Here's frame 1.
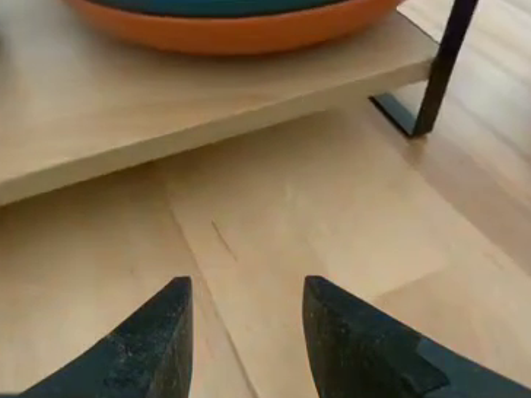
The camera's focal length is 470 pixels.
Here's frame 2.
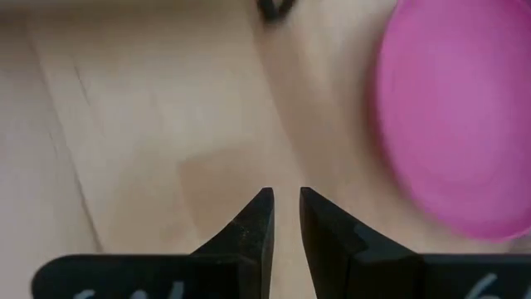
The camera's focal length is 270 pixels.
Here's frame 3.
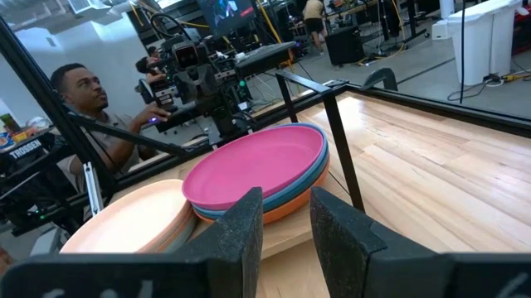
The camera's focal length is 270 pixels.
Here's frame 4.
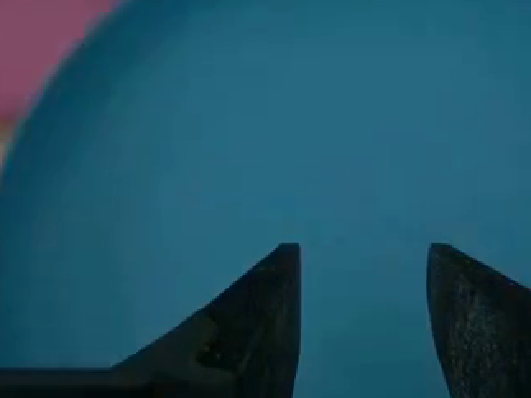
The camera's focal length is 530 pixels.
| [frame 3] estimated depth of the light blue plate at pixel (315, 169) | 29.8 cm |
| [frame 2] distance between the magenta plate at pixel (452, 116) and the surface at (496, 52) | 7.9 cm |
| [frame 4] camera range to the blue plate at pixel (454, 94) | 17.0 cm |
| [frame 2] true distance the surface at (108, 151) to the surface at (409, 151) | 19.7 cm |
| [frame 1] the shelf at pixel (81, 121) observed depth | 19.1 cm |
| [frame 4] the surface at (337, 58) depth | 18.8 cm |
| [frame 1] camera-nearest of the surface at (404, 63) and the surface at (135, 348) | The surface at (135, 348) |
